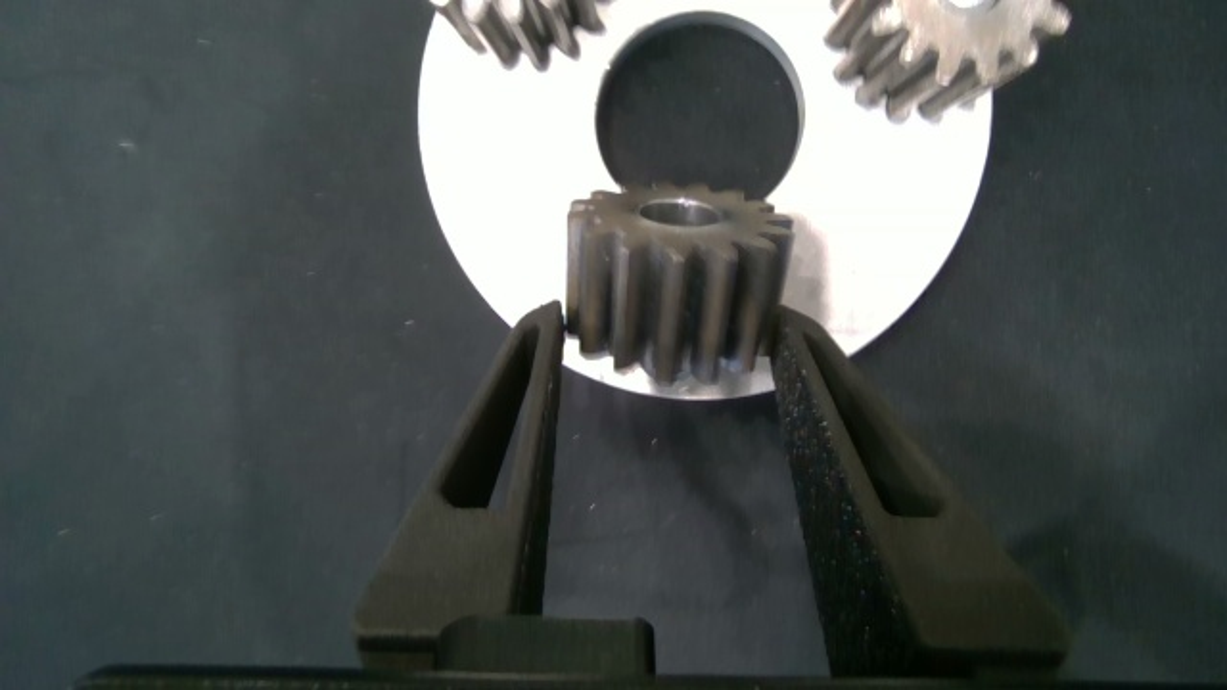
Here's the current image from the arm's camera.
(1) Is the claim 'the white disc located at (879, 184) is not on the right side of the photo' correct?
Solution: No.
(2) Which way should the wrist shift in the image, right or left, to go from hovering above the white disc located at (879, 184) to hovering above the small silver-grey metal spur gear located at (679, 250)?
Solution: Left.
